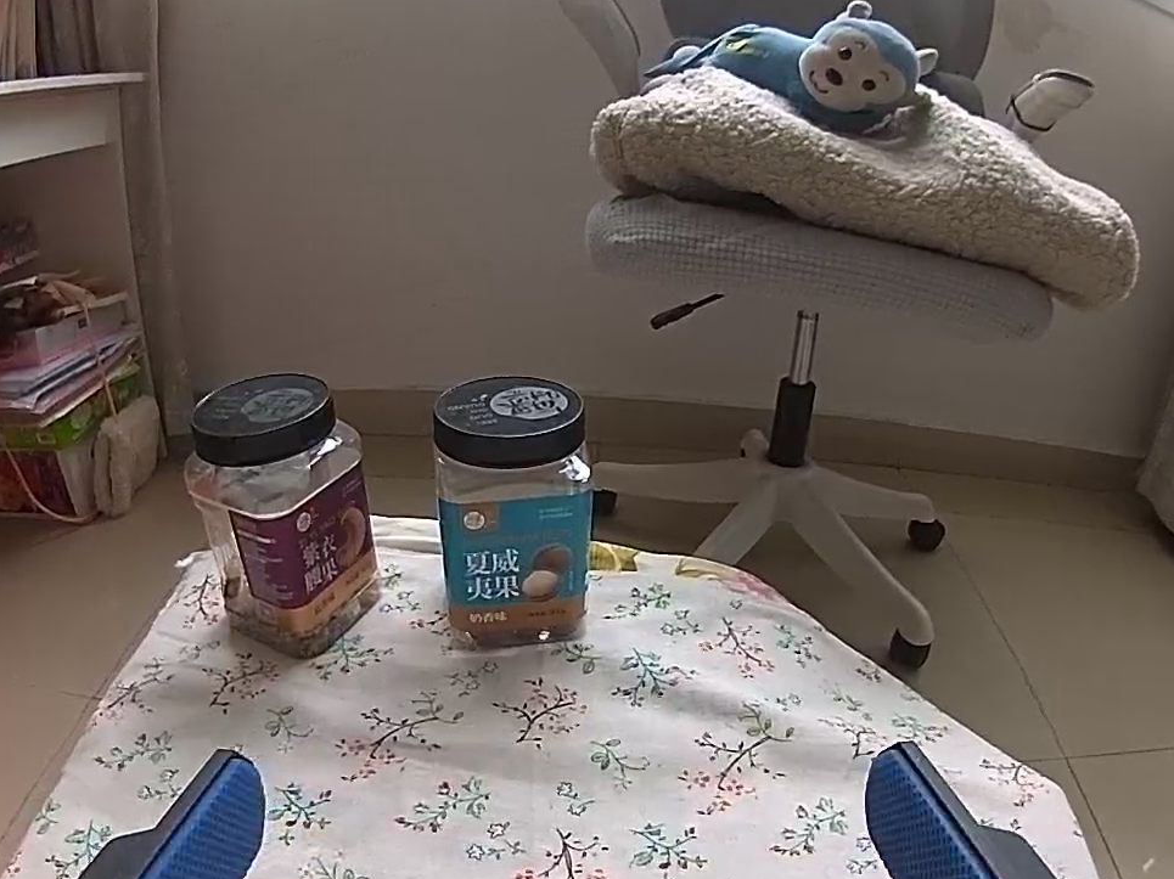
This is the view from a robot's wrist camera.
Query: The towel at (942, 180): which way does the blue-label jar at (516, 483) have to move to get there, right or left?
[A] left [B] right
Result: [B] right
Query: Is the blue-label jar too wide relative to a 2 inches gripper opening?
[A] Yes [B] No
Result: [A] Yes
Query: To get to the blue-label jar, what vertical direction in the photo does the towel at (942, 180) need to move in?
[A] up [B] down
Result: [B] down
